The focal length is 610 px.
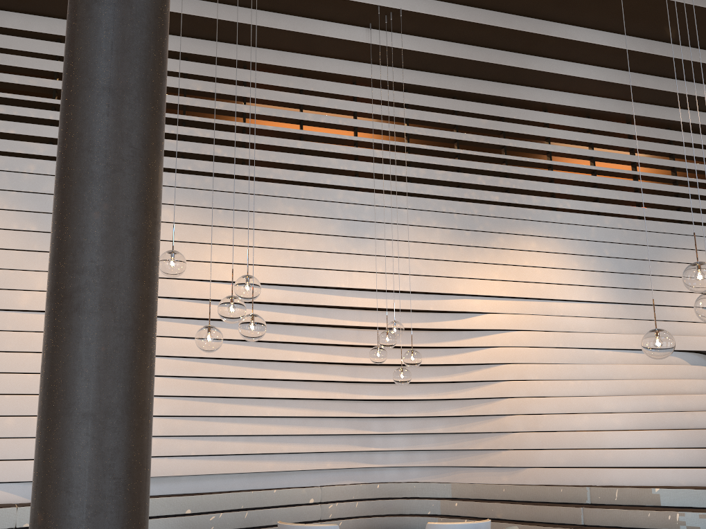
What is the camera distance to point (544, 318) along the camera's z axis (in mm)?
6677

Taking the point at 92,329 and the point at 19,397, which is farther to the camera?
the point at 19,397

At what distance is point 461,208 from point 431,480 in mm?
3008

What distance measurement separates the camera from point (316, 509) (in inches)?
240

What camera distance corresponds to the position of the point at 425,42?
22.2 feet

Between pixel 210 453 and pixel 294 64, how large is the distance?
4.06 meters

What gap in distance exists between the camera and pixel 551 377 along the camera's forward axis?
6455mm

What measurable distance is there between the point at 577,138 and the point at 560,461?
12.6 ft

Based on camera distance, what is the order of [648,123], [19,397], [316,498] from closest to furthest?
1. [19,397]
2. [316,498]
3. [648,123]

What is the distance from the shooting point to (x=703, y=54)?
24.2 feet

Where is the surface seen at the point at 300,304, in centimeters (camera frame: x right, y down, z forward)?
(-52, 39, 601)

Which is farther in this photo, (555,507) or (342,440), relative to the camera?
(342,440)

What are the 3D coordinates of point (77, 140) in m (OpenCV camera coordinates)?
(-0.96, -0.43, 2.19)

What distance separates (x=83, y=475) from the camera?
6.12 feet

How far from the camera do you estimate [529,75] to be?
7.19m

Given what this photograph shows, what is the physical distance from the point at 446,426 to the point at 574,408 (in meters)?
1.33

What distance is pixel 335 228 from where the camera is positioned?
6.26 m

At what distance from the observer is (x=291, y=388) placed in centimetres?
601

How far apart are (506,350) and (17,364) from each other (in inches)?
185

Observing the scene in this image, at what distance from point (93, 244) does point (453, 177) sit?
205 inches

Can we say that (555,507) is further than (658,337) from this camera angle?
Yes

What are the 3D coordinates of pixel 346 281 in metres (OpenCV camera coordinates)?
(-0.07, 0.17, 6.14)

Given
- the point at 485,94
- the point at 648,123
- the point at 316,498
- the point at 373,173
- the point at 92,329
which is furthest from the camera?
the point at 648,123
